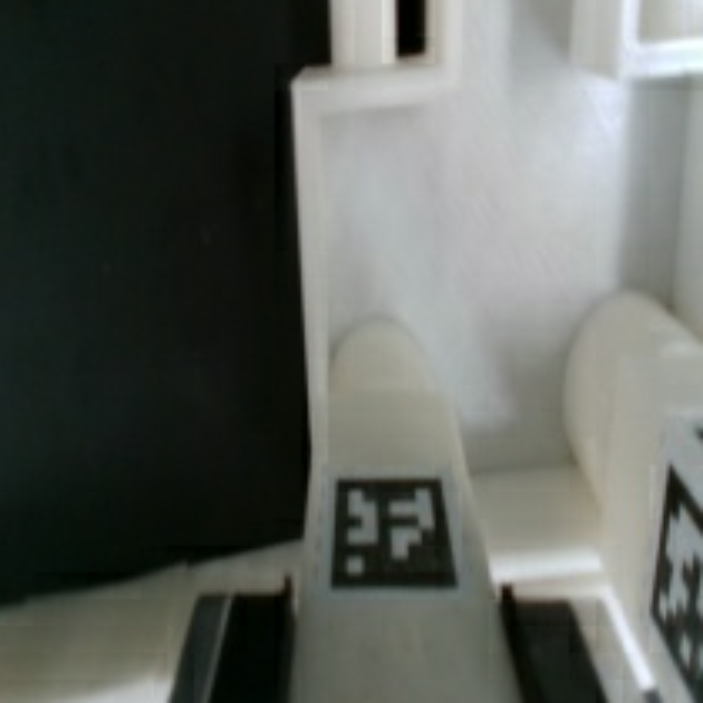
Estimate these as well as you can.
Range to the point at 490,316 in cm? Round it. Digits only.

15

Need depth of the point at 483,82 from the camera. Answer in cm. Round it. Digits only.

14

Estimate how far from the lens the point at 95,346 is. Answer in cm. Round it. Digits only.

15

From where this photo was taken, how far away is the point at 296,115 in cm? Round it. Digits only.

11

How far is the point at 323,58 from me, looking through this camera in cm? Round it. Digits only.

14

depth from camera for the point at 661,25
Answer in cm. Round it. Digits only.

12

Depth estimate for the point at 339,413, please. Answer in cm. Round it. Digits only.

10

